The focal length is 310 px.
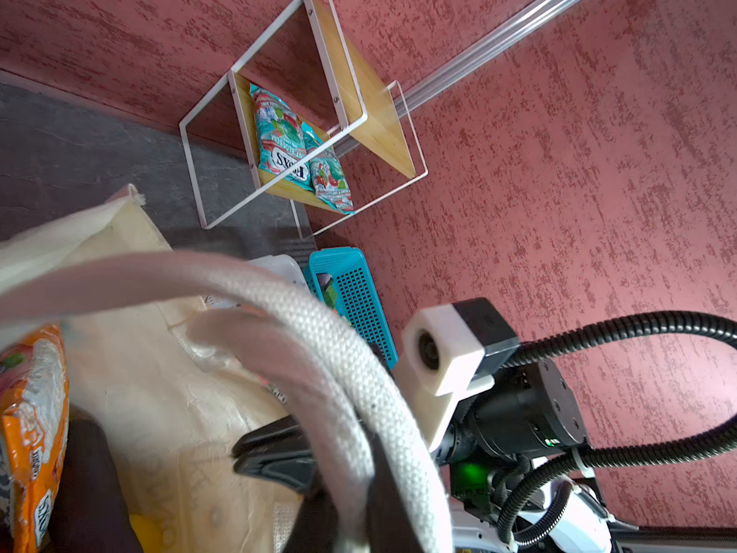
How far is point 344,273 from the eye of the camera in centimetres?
87.4

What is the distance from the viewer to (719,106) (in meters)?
0.58

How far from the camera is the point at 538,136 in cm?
69.1

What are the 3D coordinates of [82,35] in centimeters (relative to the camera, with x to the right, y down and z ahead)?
(-36.6, -28.8, 37.2)

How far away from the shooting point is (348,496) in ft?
0.24

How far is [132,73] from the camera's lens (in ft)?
1.46

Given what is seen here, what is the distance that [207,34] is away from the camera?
433 mm

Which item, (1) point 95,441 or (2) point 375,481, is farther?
(1) point 95,441

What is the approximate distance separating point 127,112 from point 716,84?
1.02 meters

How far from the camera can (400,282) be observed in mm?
848

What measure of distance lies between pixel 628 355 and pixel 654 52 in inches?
21.38

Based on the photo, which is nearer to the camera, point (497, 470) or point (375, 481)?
point (375, 481)

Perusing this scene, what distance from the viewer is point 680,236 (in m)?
0.61

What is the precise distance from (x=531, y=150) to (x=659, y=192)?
238mm

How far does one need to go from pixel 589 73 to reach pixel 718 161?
26.8 centimetres

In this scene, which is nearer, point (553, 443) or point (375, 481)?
point (375, 481)

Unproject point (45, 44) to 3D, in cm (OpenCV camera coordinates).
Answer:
(-40.8, -27.5, 36.5)
